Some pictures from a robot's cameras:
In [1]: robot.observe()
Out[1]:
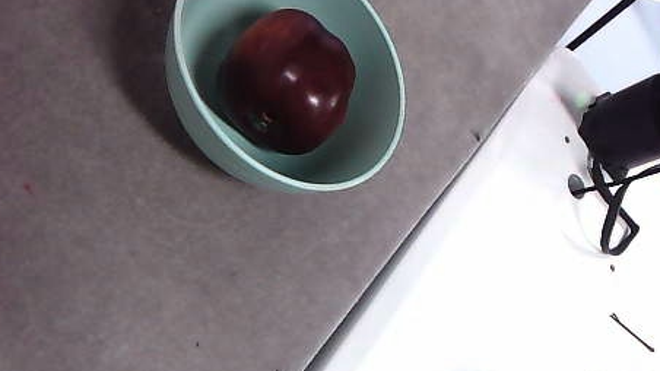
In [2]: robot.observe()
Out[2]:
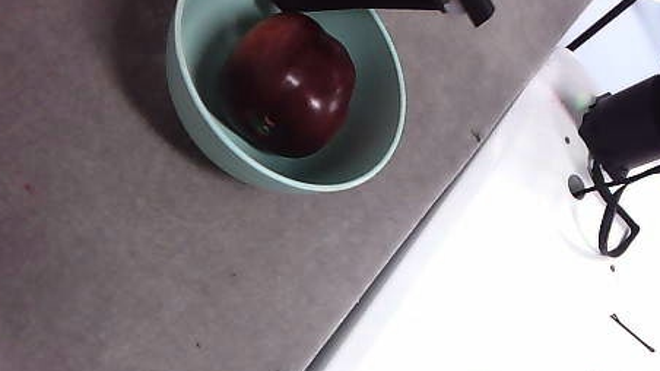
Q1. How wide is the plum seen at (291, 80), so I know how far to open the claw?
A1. Around 0.063 metres.

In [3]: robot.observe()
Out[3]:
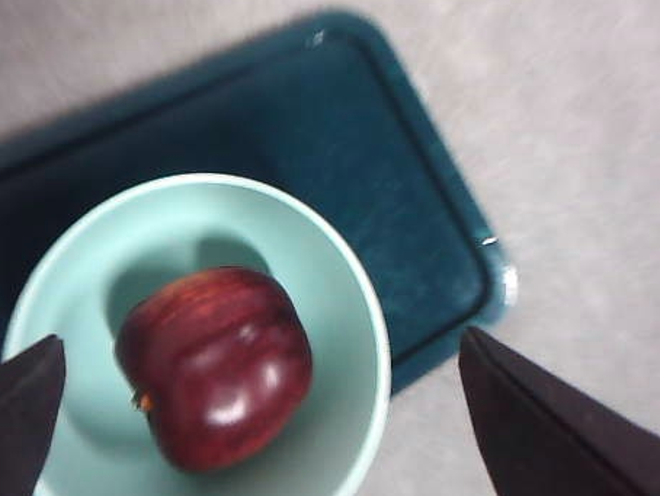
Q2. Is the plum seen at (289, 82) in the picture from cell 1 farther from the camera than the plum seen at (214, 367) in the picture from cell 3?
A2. Yep.

